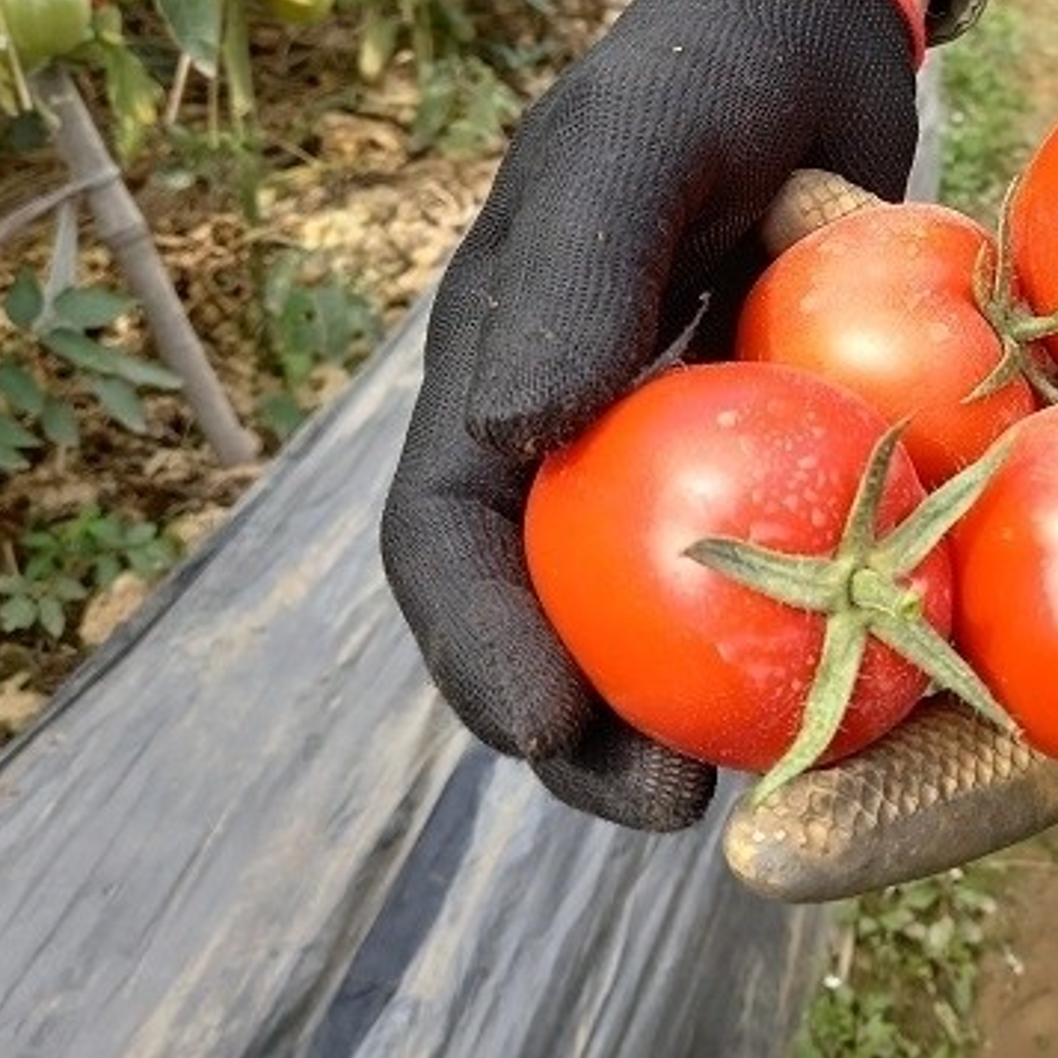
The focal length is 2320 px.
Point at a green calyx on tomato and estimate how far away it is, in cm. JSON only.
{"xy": [860, 603], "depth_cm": 38.4}
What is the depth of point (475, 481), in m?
0.443
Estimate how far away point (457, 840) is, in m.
0.607
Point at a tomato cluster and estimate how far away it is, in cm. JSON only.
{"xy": [997, 448], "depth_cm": 39.2}
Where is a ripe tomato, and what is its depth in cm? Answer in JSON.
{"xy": [689, 606], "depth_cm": 38.3}
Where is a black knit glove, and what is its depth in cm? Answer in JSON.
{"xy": [620, 288], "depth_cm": 41.6}
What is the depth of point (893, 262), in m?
0.434
